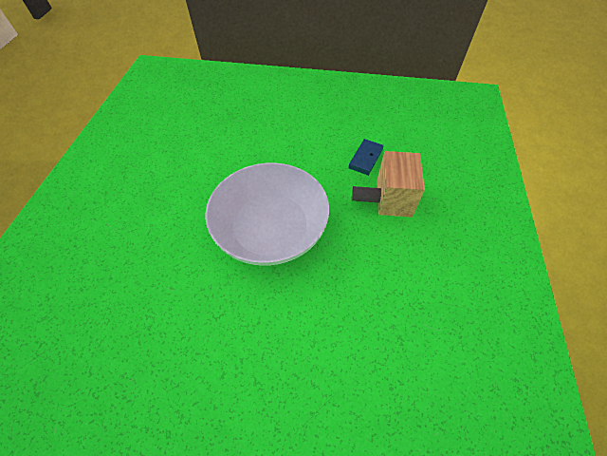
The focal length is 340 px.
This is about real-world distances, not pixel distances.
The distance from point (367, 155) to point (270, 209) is 6.7in.
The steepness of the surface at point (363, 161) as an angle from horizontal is 0°.
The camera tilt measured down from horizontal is 57°.
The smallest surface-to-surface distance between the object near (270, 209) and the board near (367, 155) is 3.1in.
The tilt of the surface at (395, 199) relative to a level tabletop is 90°.
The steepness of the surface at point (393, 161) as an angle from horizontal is 0°.
